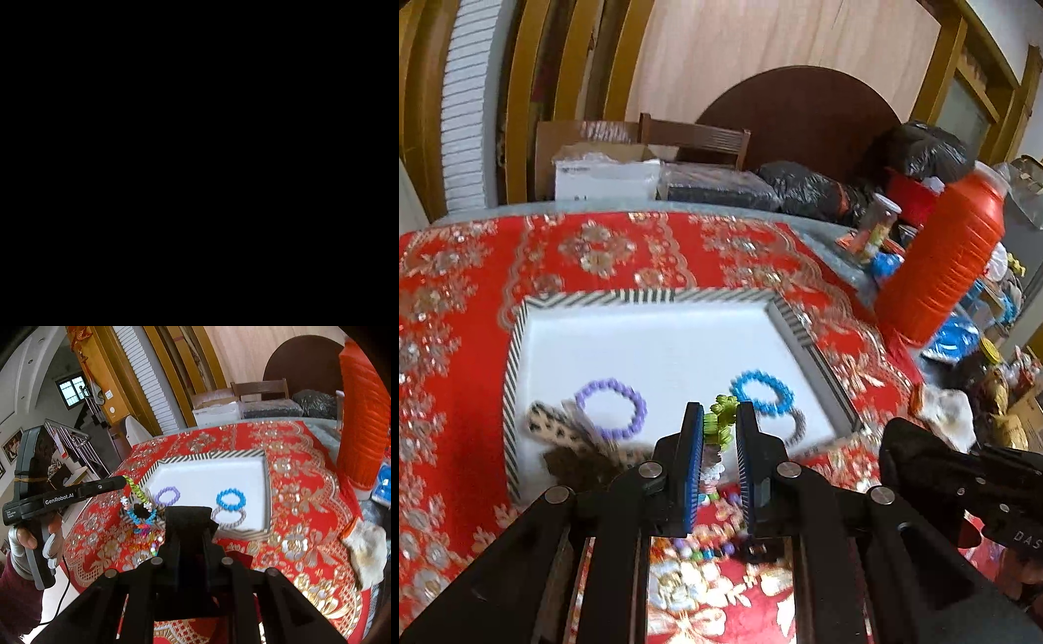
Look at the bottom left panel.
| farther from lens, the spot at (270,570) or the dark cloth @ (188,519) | The dark cloth @ (188,519). |
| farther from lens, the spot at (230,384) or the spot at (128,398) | The spot at (128,398). |
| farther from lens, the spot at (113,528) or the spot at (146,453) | The spot at (146,453). |
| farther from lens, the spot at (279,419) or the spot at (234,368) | The spot at (234,368). |
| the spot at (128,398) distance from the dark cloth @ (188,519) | 139 cm. |
